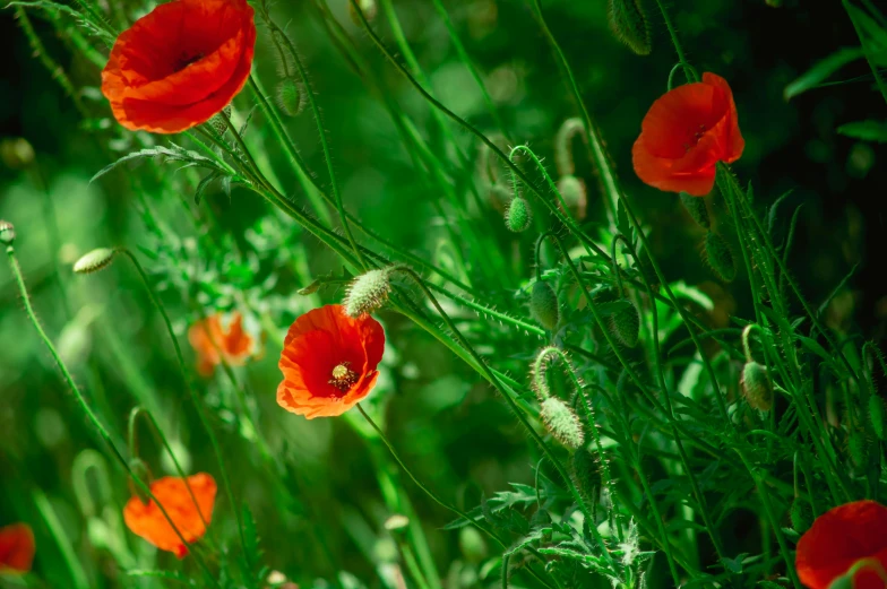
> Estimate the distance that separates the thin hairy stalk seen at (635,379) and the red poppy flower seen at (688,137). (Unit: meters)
about 0.134 m
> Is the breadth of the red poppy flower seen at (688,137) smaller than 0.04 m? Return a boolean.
false
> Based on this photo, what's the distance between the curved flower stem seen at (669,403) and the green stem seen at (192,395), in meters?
about 0.269 m
